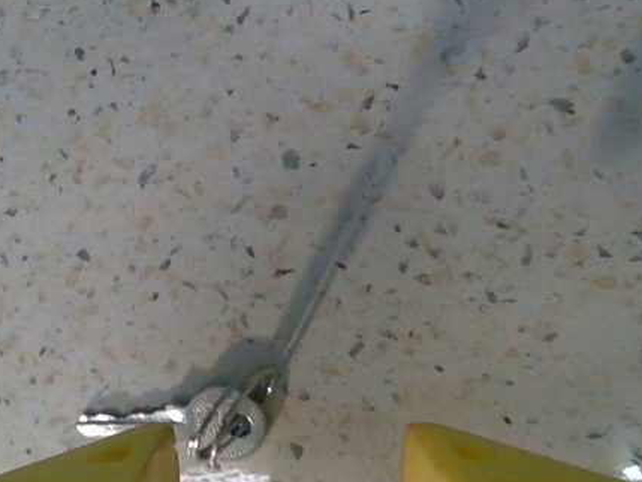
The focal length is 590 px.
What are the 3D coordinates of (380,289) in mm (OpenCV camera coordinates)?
(11, 9, 113)

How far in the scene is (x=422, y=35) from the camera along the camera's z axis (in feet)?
0.354

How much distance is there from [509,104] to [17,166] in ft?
0.318

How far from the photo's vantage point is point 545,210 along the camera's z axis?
0.359 feet

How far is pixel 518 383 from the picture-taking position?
0.113 m

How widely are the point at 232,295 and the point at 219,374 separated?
0.016 metres

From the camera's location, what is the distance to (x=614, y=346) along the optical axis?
0.111 metres

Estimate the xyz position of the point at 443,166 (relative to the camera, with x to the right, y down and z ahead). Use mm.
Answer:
(22, -14, 110)

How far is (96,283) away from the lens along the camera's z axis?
0.117 meters

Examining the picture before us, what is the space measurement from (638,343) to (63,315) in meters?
0.111

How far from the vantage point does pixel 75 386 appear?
0.119 metres

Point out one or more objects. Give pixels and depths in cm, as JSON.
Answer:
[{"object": "speckled table", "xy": [249, 98], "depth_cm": 11.1}, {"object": "small silver key", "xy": [201, 418], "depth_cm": 11.7}]

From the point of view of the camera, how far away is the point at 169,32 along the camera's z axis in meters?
0.111

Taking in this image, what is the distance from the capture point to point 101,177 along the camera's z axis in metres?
0.114

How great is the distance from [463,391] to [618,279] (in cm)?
3.5
